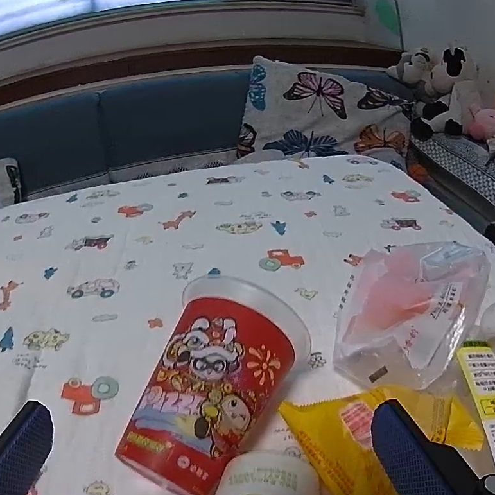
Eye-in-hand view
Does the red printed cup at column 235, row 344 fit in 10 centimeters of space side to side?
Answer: Yes
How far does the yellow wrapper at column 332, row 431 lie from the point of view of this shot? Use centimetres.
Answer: 19.7
